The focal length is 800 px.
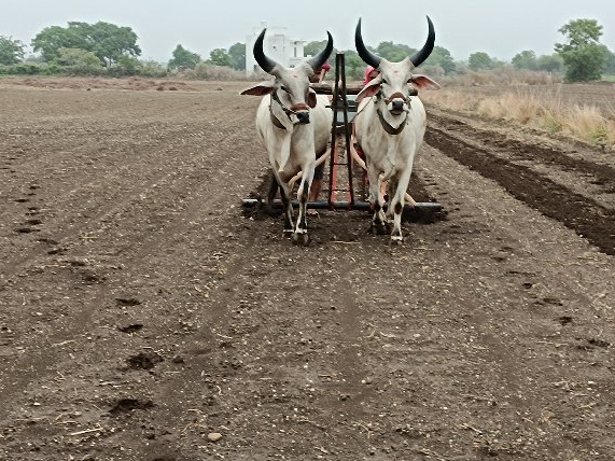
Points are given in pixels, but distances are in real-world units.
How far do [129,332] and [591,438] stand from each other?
3.30 m

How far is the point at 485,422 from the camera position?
15.5 ft

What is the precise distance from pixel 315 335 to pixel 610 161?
471 inches

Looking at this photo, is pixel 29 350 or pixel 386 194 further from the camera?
pixel 386 194

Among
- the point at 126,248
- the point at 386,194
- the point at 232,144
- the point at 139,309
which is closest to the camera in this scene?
the point at 139,309

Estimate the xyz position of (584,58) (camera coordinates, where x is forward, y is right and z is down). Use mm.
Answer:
(69815, 23760, -14749)

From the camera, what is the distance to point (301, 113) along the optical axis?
830 cm

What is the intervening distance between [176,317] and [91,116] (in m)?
22.5

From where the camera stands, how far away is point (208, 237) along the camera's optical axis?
9.07 meters

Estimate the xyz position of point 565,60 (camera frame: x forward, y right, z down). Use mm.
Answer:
(71280, 22673, -14883)

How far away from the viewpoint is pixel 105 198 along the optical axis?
11196 millimetres

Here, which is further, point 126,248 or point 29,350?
point 126,248

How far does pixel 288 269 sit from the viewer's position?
7.87 m

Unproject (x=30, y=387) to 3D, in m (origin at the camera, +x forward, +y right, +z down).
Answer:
(4.93, -1.74, 0.99)

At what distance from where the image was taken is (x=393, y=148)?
8871 mm

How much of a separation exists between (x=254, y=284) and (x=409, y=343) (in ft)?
6.19

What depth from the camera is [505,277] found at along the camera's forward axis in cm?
774

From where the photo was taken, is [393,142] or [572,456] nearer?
[572,456]

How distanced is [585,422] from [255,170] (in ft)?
34.4

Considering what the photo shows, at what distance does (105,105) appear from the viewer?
36237 millimetres

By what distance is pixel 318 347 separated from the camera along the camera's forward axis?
5.82m

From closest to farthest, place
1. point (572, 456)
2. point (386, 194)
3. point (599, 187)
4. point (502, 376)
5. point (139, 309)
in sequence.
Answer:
point (572, 456) < point (502, 376) < point (139, 309) < point (386, 194) < point (599, 187)

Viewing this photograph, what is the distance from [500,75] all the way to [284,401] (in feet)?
234
